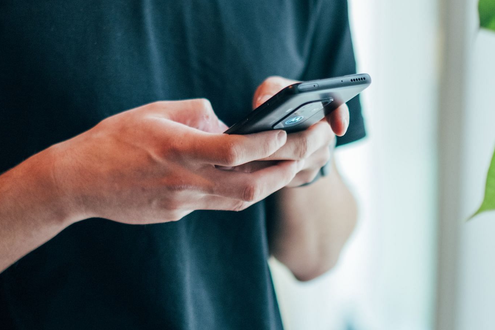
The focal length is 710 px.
range to the smartphone at <302, 105>: 52.0 cm
the spot at <159, 2> vs the spot at <190, 189> closest: The spot at <190, 189>
the smartphone at <302, 105> ↔ the spot at <263, 3> distance: 25.8 cm
the spot at <263, 3> camera depth: 74.5 cm
sensor-to-spot at <161, 294> distance: 69.3 cm
distance the spot at <190, 189> to the spot at <159, 2>: 22.9 cm
